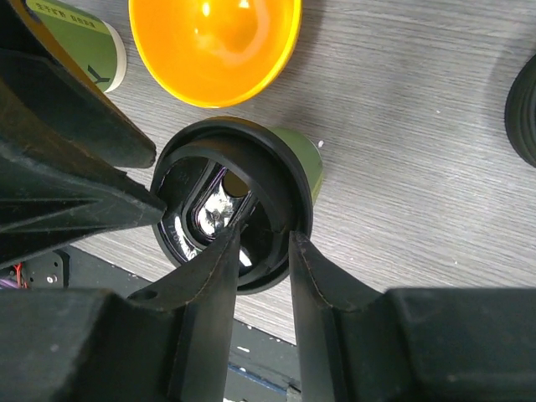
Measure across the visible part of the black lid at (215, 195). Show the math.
Physical size: about 8.0 cm
Opposite edges: (155, 169), (309, 235)
Size in pixels = sqrt((309 - 155)^2 + (235 - 169)^2) = 168 px
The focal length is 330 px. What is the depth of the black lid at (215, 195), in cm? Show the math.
Distance from the camera = focal length * physical size / size in pixels = 330 * 8.0 / 168 = 15.7 cm
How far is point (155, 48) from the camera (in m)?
0.216
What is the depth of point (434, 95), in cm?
21.6
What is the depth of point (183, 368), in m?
0.062
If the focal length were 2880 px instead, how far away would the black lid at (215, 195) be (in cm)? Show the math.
Distance from the camera = focal length * physical size / size in pixels = 2880 * 8.0 / 168 = 137.1 cm
